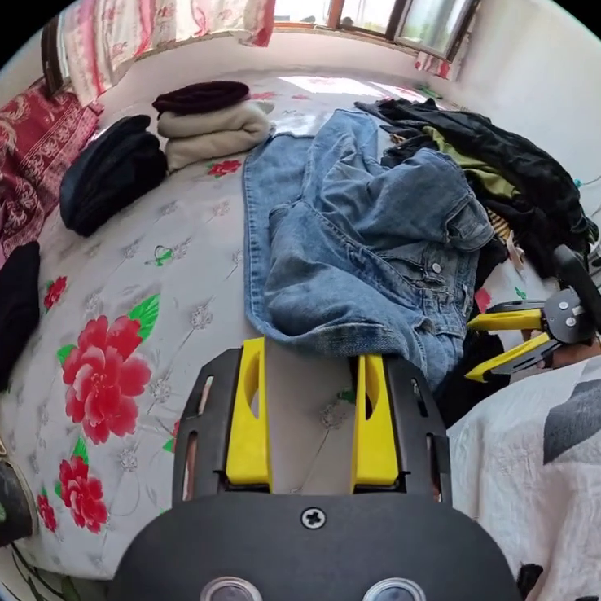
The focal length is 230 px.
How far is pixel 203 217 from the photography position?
38.3cm

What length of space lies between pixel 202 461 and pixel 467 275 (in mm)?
406

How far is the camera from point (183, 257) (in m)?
0.338

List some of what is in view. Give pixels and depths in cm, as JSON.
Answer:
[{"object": "bed", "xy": [168, 268], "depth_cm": 32.8}]

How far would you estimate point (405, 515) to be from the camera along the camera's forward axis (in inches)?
1.39

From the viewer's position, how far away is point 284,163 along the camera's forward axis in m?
0.462

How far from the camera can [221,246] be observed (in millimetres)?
349

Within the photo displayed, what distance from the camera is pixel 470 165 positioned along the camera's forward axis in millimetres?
449

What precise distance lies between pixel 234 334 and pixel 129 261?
24.9 cm

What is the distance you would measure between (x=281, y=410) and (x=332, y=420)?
6.1 cm

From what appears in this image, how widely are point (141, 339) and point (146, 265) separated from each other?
0.129m

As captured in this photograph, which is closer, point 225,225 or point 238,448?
point 238,448

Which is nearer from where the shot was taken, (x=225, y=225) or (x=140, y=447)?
(x=140, y=447)

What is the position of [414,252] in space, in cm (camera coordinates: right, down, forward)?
(17.1, -7.8, 32.3)

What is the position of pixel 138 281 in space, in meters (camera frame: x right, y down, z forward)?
(-0.258, -0.040, 0.317)

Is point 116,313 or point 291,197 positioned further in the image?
point 291,197

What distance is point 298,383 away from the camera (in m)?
0.256

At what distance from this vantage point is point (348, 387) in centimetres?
25.5
